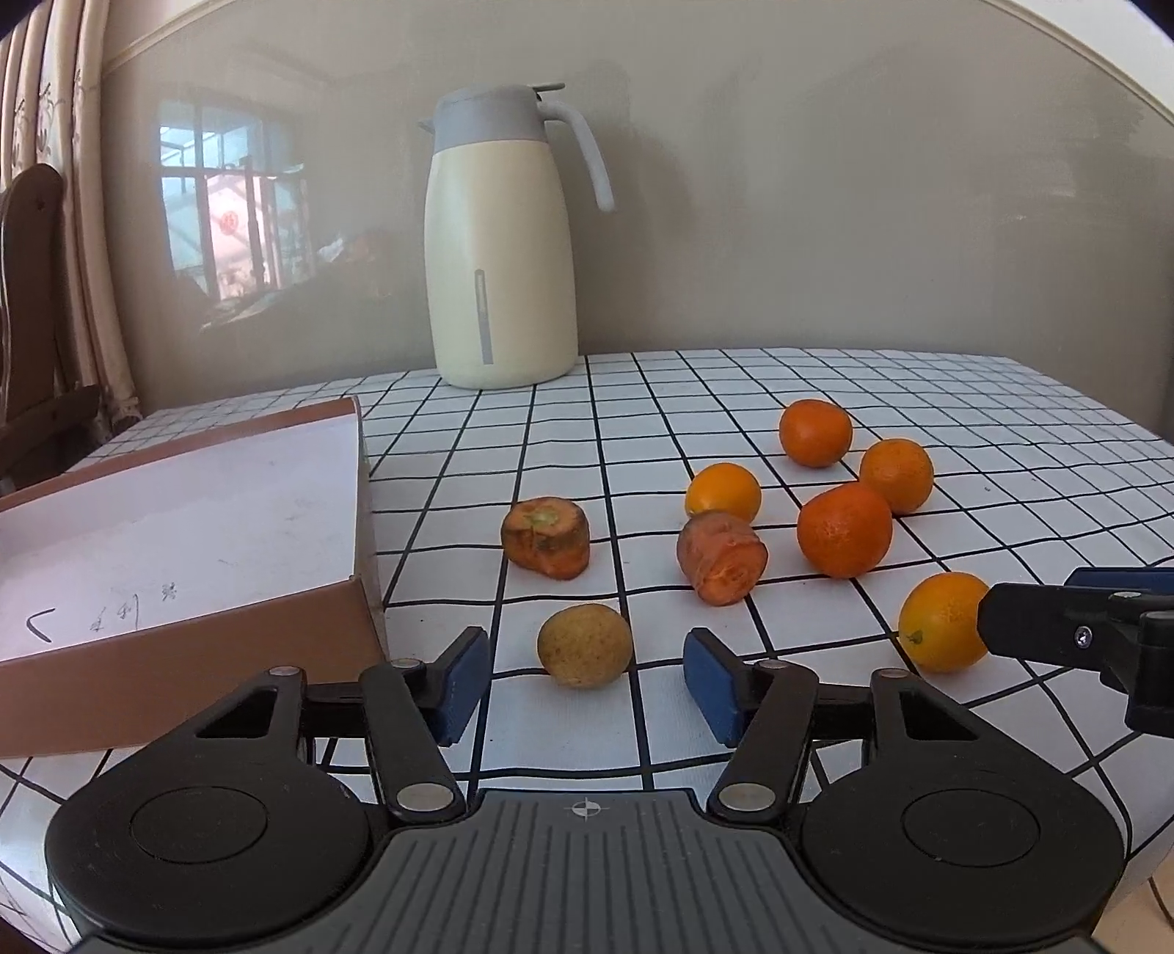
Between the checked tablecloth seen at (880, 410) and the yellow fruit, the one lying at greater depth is the checked tablecloth.
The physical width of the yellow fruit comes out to 1.1 inches.
